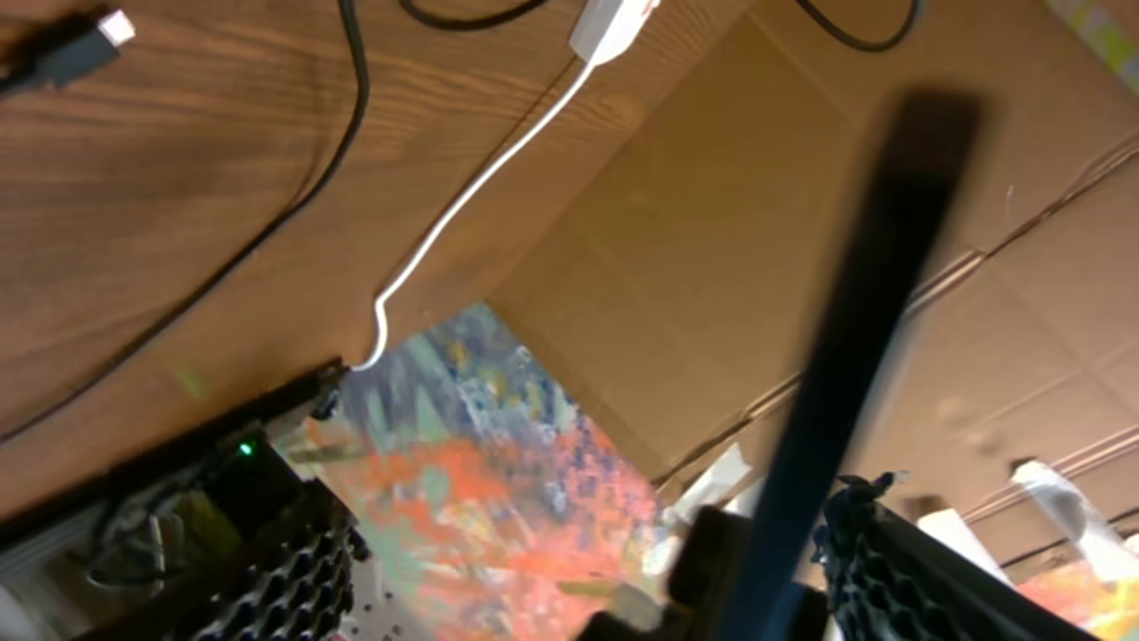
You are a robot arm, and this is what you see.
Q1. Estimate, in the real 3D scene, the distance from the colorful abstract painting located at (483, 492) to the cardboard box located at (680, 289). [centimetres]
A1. 58.9

